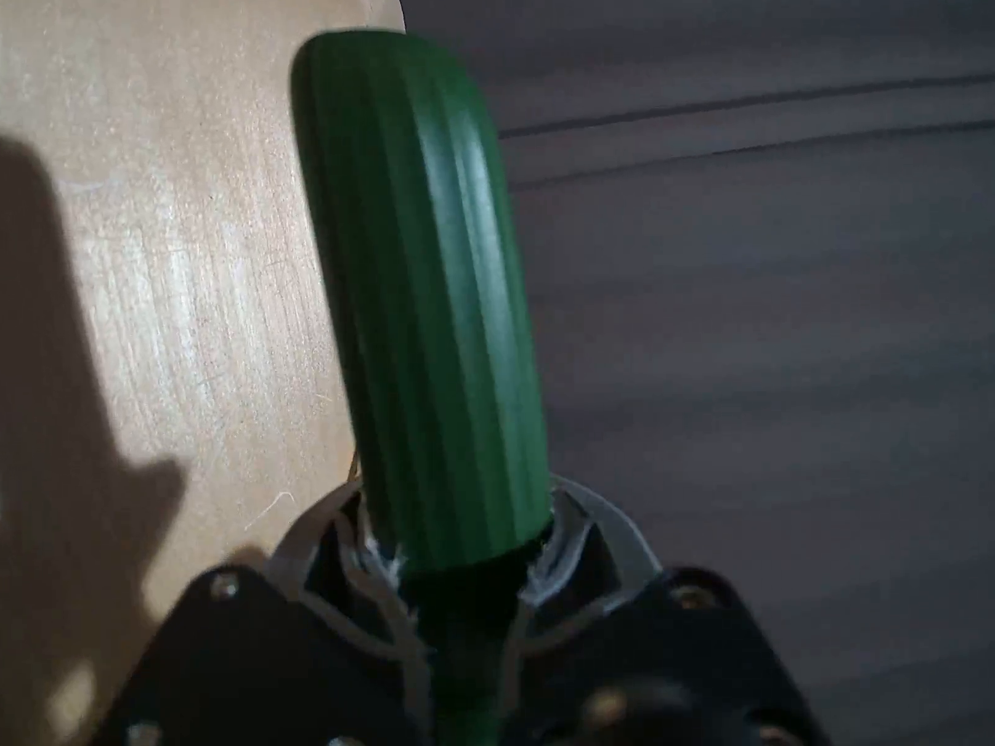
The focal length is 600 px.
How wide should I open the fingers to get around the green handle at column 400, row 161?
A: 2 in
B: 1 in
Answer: B: 1 in
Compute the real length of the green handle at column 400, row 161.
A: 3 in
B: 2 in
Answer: A: 3 in
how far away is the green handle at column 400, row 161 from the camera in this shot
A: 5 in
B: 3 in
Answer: B: 3 in
